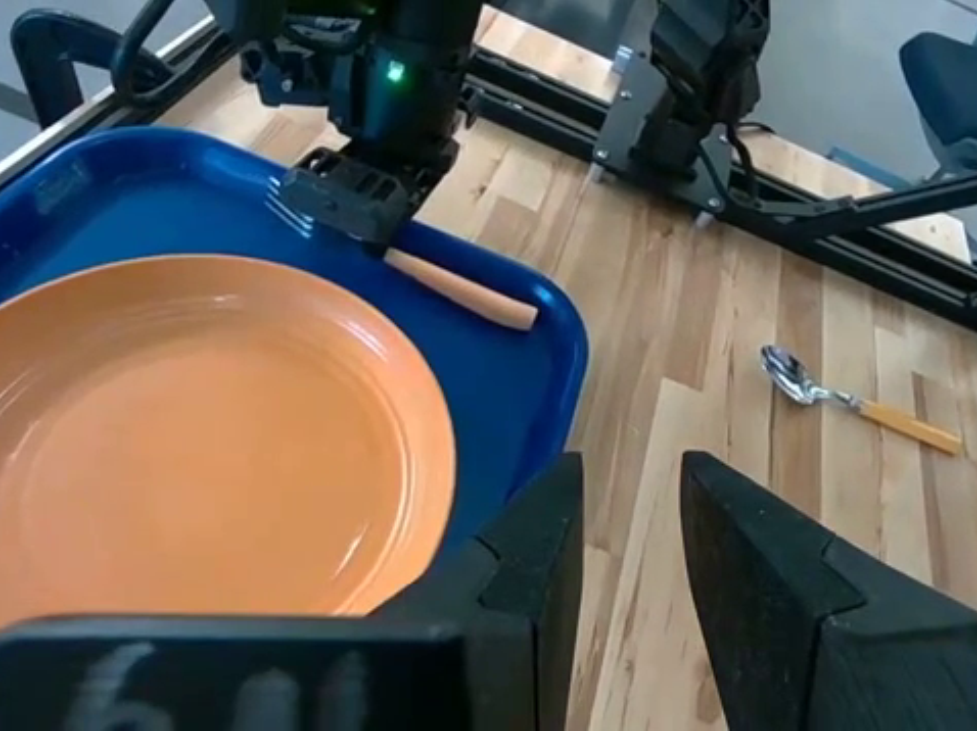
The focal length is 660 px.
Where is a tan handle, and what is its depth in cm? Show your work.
Position in the image: (462, 295)
Opposite edges: (386, 260), (531, 322)
Size in pixels = sqrt((531 - 386)**2 + (322 - 260)**2) = 158 px
Physical size ~ 10.9 cm
Distance = focal length * physical size / size in pixels = 660 * 10.9 / 158 = 45.5 cm
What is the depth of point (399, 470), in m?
0.371
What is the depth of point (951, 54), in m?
2.003
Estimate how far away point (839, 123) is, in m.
2.466
